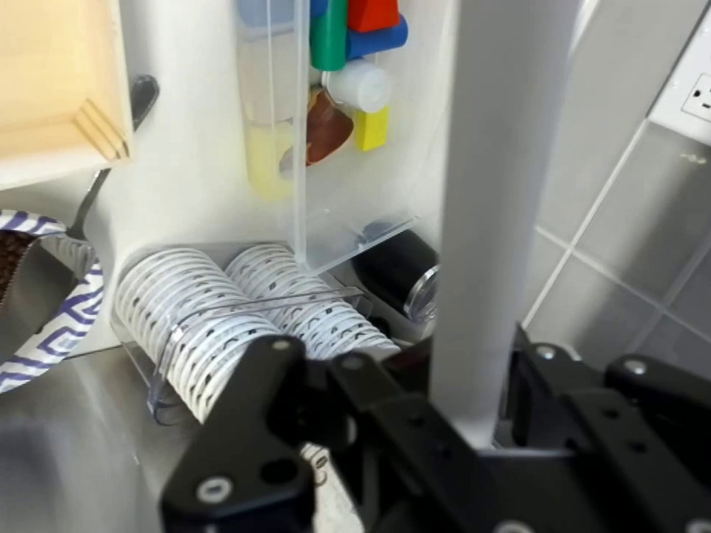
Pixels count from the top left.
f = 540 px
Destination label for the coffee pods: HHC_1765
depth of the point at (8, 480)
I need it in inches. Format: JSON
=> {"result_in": 16}
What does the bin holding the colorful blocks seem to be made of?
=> It seems to be made of clear plastic.
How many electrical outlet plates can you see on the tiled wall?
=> I can see one outlet plate on the tiled wall.
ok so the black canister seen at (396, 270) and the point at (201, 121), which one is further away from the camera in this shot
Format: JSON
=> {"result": "black canister seen at (396, 270)"}
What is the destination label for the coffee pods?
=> The destination label for the coffee pods is HHC_1765.
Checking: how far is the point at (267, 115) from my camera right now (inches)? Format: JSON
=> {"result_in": 18}
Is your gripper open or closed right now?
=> I can't tell for sure, because the tips of my gripper's fingers aren't clearly visible in this view.
